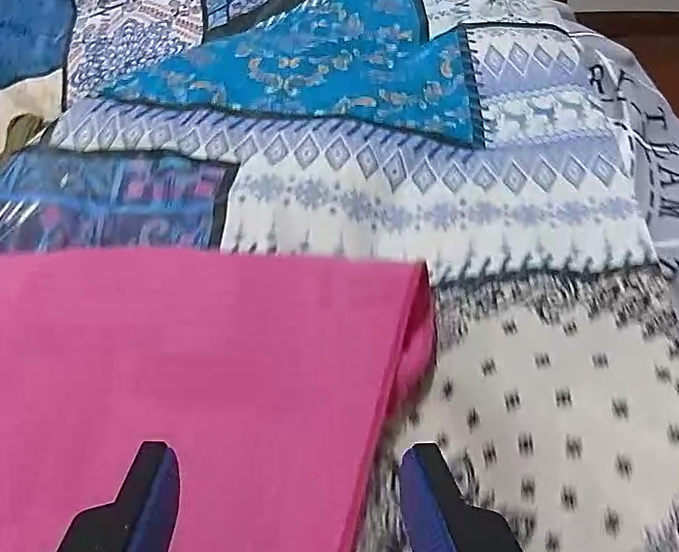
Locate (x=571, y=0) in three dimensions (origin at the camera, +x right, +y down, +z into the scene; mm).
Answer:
(661, -775, 1458)

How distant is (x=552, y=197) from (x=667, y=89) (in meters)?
1.334

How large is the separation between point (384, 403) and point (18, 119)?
40.8cm

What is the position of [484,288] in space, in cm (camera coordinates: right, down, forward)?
(6.9, 0.5, 27.8)

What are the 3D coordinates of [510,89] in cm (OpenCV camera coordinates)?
(11.7, -12.6, 37.8)

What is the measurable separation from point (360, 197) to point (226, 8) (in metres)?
0.388

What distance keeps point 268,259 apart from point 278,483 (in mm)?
112

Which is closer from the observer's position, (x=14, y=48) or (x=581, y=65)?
(x=581, y=65)

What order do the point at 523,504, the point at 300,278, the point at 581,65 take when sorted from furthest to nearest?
the point at 581,65, the point at 300,278, the point at 523,504

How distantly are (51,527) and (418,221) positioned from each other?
9.33 inches

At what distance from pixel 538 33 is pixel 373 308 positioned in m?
0.276

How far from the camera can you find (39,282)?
10.04 inches

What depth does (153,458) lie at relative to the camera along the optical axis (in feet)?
0.338

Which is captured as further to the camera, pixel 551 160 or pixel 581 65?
pixel 581 65

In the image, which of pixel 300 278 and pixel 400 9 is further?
pixel 400 9

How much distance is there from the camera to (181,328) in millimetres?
237

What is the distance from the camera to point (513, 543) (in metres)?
0.084

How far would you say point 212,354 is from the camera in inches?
8.99

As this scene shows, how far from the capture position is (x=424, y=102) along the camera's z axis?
386 mm

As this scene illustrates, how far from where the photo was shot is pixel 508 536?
0.282ft

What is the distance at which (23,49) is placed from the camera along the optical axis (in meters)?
0.626

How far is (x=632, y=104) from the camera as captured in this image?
1.177ft

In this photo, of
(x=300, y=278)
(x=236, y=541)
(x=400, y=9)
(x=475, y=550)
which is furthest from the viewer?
(x=400, y=9)
